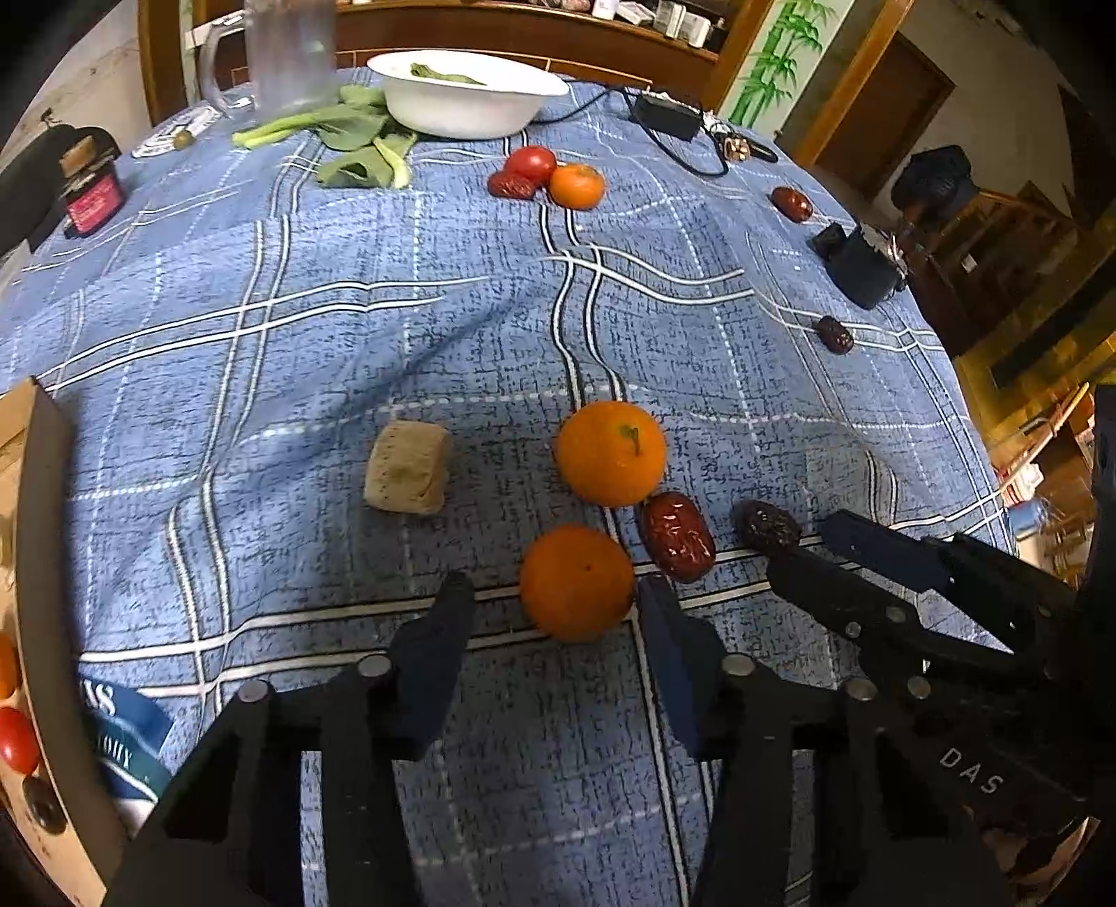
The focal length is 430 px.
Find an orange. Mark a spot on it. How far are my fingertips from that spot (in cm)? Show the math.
Where the fingertips would meet: at (555, 581), depth ≈ 13.1 cm
Orange: at (575, 574), depth ≈ 11.3 cm
Ahead = object depth - fingertip depth = 11.3 - 13.1 = -1.8 cm
Right of the fingertips ≈ 0.6 cm
Down from the fingertips ≈ -0.7 cm
Distance = √(ahead² + right² + down²) = √((-1.8)² + 0.6² + (-0.7)²) = 2.0 cm
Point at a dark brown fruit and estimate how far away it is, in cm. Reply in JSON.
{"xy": [835, 335], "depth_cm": 21.8}
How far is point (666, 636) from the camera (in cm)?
8.7
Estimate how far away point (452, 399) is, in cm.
15.3
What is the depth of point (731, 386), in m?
0.190
